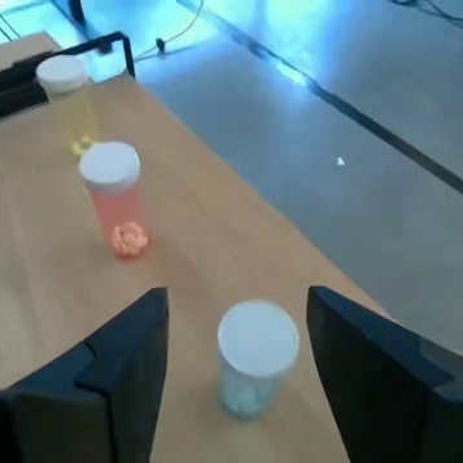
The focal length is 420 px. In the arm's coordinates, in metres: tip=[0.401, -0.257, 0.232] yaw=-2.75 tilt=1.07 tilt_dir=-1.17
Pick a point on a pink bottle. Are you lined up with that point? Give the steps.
Pink bottle: at (109, 162)
Going straight down, the gripper lands at: (240, 351)
Offset right in the image ≈ -0.053 m
Offset up in the image ≈ 0.086 m
Image right, in the arm's axes = (cos(yaw), sin(yaw)) = (cos(-2.75), sin(-2.75)) = (-0.924, -0.382)
Image up, in the arm's axes = (-sin(yaw), cos(yaw)) = (0.382, -0.924)
Move = offset right × image right + offset up × image up = -0.053 × (-0.924, -0.382) + 0.086 × (0.382, -0.924) = (0.082, -0.059) m
Goal = tip + move = (0.401, -0.257) + (0.082, -0.059) = (0.483, -0.316) m
Distance to move = √(0.082² + (-0.059)²) = 0.101 m
Lined up (within 0.02 m)? 0.101 ≥ 0.02, so no
